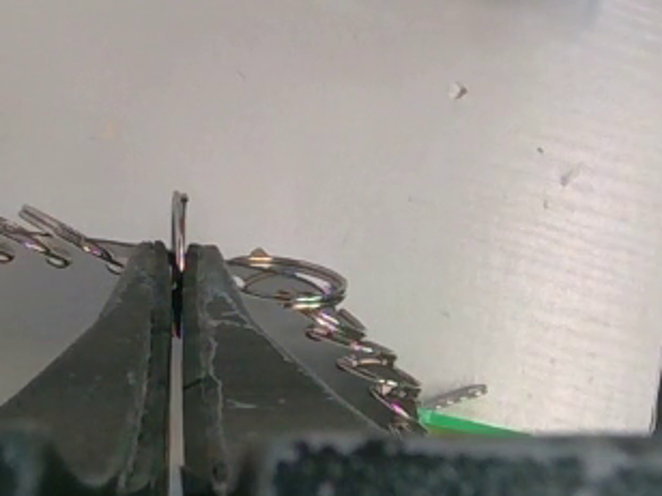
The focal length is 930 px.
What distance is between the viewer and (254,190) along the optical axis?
25.4cm

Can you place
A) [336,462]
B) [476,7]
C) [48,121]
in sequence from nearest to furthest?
[336,462], [48,121], [476,7]

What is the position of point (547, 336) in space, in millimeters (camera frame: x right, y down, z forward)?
(56, 23, 262)

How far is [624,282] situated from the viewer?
0.269 m

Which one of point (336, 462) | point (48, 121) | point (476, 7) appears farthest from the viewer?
point (476, 7)

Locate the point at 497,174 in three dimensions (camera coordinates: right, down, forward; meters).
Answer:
(0.045, -0.021, 0.268)

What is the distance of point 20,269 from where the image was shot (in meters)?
0.236

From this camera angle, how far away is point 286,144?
259 millimetres

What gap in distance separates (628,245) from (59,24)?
0.562 feet

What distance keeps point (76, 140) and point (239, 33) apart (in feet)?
0.186

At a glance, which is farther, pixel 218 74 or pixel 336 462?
pixel 218 74

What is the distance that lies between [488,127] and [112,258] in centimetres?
11.3

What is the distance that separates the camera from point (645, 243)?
0.273 meters

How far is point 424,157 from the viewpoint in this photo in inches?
10.46

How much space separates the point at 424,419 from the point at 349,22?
0.370 ft

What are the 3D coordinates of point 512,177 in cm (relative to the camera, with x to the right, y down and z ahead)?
(4.9, -2.1, 26.9)

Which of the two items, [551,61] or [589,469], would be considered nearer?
[589,469]

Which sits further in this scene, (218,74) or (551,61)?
(551,61)

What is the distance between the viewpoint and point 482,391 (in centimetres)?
25.4

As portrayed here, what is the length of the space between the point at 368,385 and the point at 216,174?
0.069 meters

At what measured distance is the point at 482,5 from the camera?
0.279 meters

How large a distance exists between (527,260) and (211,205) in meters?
0.088

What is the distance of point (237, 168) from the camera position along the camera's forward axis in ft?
0.835
